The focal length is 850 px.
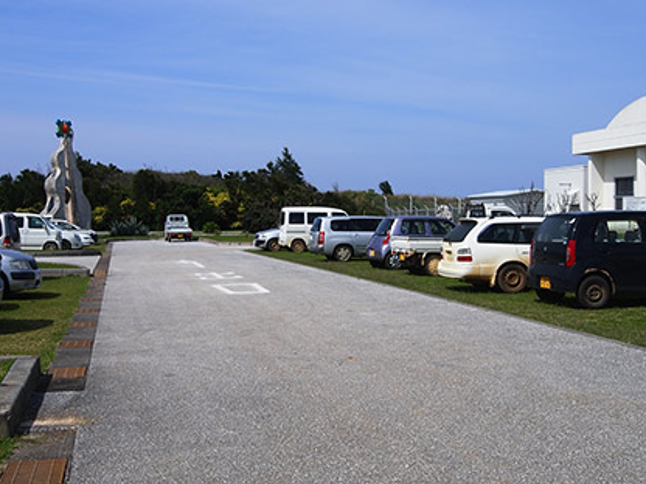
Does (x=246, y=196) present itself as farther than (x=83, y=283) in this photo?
Yes

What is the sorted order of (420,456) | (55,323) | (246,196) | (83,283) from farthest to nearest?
(246,196) > (83,283) > (55,323) > (420,456)

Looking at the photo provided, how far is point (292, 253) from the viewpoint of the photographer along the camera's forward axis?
36465 millimetres

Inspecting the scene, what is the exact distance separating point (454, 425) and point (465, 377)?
194 cm

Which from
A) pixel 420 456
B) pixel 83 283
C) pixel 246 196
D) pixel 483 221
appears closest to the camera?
pixel 420 456

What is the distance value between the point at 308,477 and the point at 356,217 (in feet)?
83.5

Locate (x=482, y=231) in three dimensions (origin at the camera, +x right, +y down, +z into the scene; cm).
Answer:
(333, -21, 1781)

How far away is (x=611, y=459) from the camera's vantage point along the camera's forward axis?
227 inches

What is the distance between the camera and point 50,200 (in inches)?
2215

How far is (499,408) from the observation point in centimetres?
726

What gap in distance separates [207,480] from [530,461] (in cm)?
214

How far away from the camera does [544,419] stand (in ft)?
22.5

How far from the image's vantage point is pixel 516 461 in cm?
575

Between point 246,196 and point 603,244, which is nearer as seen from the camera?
point 603,244

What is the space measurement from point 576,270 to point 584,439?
8279 millimetres

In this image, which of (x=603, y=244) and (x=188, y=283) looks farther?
(x=188, y=283)

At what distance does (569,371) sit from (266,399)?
10.8 ft

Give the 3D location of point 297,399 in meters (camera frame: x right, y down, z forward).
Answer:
(-0.23, 1.41, 7.69)

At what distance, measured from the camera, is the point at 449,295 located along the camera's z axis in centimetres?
1733

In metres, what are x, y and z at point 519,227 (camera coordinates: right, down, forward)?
(4.11, -0.31, 17.81)

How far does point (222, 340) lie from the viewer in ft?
37.0

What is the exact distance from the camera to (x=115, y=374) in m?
9.04

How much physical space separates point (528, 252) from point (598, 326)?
5420 millimetres
